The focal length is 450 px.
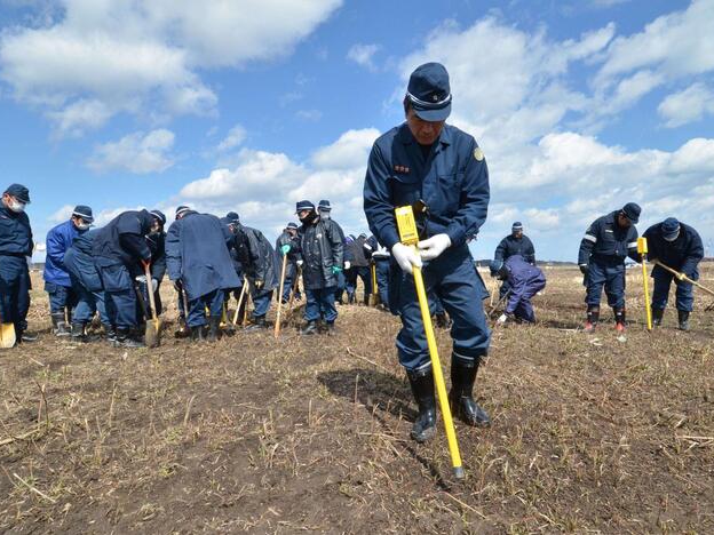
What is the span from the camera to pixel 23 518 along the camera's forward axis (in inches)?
97.1

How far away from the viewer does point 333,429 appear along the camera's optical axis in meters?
3.17

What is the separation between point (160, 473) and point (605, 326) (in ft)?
25.2

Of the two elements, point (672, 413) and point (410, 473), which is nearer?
point (410, 473)

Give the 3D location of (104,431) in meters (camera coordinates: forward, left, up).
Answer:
(3.35, 1.77, -1.17)

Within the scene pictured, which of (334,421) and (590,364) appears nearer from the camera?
(334,421)

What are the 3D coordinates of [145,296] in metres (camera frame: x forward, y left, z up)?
(7.90, 3.53, -0.49)

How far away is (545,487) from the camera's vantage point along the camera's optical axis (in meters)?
2.43

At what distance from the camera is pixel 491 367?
4554mm

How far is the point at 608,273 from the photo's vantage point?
7455mm

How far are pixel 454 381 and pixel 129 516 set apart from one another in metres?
2.13

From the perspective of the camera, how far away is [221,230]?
7.03 meters

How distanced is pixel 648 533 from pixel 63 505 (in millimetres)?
3021

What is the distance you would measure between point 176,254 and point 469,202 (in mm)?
5187

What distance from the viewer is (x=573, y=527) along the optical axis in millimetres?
2108

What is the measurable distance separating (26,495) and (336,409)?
1886 millimetres

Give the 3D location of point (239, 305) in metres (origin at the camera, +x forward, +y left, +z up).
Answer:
(8.83, 2.22, -0.74)

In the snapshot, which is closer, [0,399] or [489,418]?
[489,418]

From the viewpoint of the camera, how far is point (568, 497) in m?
2.37

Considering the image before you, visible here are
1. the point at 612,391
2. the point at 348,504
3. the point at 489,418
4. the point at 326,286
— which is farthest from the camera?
the point at 326,286

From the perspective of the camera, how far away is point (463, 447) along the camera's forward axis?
9.38ft

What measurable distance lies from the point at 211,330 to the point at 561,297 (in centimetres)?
1115

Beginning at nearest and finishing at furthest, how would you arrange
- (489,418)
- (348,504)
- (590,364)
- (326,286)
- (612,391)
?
(348,504), (489,418), (612,391), (590,364), (326,286)
